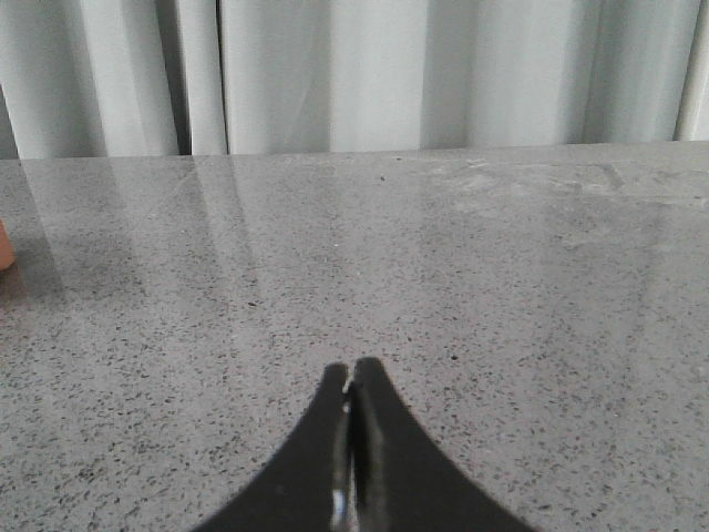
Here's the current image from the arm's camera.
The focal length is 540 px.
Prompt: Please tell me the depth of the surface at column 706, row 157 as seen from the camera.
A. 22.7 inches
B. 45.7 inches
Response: A

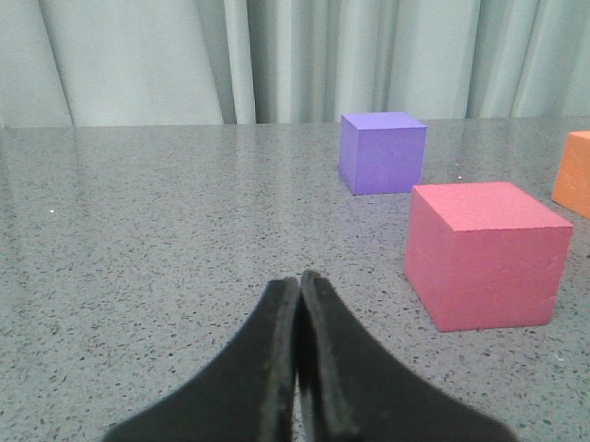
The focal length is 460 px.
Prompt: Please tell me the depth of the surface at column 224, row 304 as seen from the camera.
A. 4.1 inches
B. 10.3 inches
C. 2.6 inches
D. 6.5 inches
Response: B

